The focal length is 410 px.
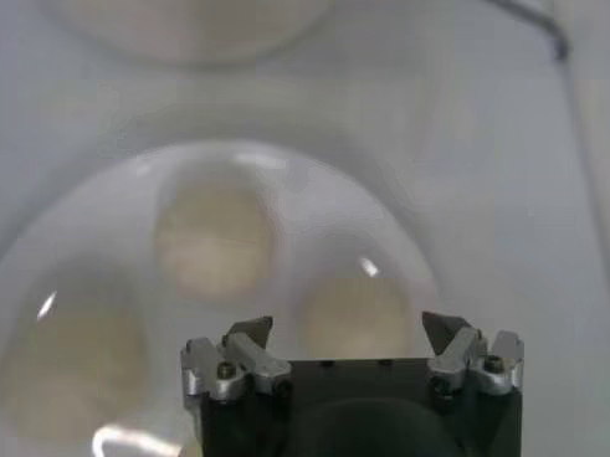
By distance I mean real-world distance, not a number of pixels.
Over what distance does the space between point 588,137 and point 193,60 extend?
14.66 inches

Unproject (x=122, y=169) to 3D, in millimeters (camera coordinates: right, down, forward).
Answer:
(-127, -41, 298)

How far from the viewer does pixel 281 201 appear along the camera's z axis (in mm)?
319

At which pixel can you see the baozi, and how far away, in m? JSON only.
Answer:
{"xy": [214, 236], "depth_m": 0.311}

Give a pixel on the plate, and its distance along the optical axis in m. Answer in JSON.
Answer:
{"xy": [13, 286], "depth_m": 0.275}

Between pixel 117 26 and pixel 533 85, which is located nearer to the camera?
pixel 117 26

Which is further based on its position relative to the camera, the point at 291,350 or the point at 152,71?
the point at 152,71

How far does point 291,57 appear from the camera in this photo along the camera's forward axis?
36.7 cm

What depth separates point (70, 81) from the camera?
341 millimetres

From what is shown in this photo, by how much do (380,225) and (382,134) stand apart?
0.09 m

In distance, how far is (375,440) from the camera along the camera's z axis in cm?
11.6

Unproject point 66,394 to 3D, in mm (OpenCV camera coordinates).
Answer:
(-154, 107, 274)

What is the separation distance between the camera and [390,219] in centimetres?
31.8

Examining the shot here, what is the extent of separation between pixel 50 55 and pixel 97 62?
35 mm

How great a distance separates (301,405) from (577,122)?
1.311ft

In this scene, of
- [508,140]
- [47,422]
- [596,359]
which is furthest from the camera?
[508,140]

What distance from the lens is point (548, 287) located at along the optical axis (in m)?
0.34

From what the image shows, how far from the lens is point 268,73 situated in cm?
36.1

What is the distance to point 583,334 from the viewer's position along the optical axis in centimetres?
32.8
